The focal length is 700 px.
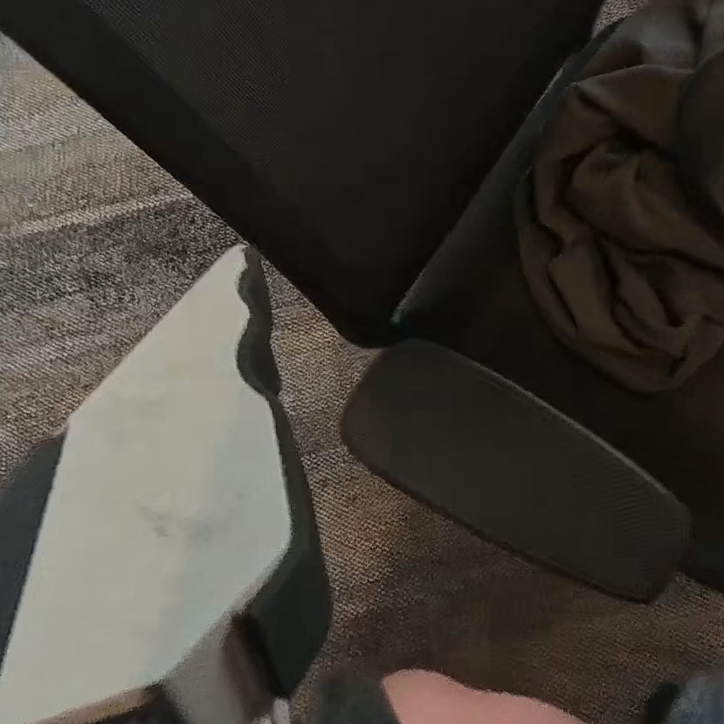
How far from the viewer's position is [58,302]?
4.569ft

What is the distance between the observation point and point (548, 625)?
1009 millimetres

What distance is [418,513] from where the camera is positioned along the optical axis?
1106 millimetres

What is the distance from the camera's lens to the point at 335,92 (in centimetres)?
41.4

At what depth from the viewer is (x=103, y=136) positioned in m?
1.46
